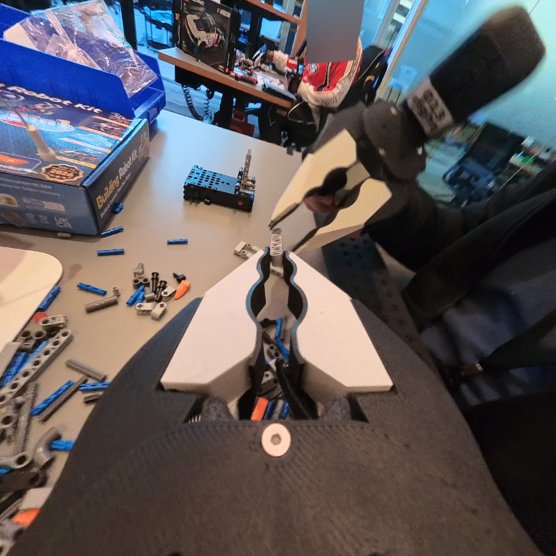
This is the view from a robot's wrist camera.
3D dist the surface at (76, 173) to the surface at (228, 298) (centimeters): 25.0
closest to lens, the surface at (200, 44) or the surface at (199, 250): surface at (199, 250)
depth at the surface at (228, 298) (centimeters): 9.5
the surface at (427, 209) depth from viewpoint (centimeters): 31.2
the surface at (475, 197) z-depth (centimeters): 246.7
